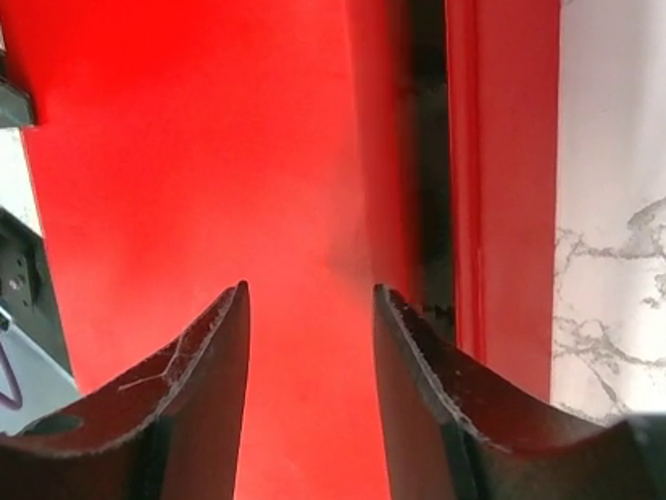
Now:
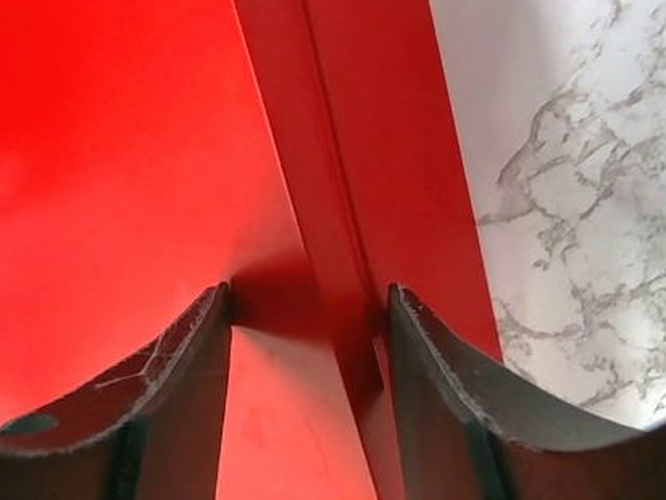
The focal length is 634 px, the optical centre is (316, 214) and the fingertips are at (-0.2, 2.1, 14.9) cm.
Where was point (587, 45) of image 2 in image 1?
out of view
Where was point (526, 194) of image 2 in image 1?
[654, 239]
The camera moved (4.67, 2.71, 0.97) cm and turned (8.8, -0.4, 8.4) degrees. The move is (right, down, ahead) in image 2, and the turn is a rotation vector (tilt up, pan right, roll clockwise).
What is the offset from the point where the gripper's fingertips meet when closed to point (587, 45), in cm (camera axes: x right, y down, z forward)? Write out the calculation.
In image 1: out of view, so can't triangulate
Depth ≈ 15.5 cm
Right of the camera = (x - centre x) × depth / focal length = (587 - 316) × 15.5 / 634 = 6.6 cm
Down from the camera = (y - centre y) × depth / focal length = (45 - 214) × 15.5 / 634 = -4.1 cm
Offset = (right, down, depth) - fingertips = (6.6, -4.1, 15.5) - (-0.2, 2.1, 14.9) = (6.8, -6.2, 0.6) cm
Between the fingers? no
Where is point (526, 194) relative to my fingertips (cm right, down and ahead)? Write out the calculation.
In image 1: (654, 239)
Lens distortion: small
Without the rotation = (654, 239) rotated by (-8.8, 0.4, -8.4) degrees = (671, 287)
Disparity in x = 671 - 526 = 145 px
Pixels from centre = 671 - 316 = 355 px
Depth = (focal length × move right - pixels from centre × move ahead) / disparity = (634 × 4.67 - 355 × 0.97) / 145 = (2960.78 - 344.35) / 145 = 2616.43 / 145 = 18.0 cm
Right of the camera = (x - centre x) × depth / focal length = (526 - 316) × 18.0 / 634 = 6.0 cm
Down from the camera = (y - centre y) × depth / focal length = (194 - 214) × 18.0 / 634 = -0.6 cm
Offset = (right, down, depth) - fingertips = (6.0, -0.6, 18.0) - (-0.2, 2.1, 14.9) = (6.2, -2.7, 3.1) cm
Between the fingers? no
